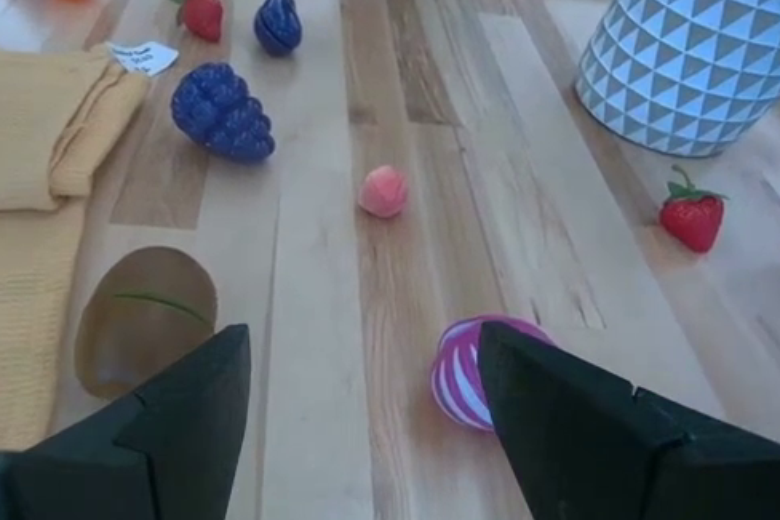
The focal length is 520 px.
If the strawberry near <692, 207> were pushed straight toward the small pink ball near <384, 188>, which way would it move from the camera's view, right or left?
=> left
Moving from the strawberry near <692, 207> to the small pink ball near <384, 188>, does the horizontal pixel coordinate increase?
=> no
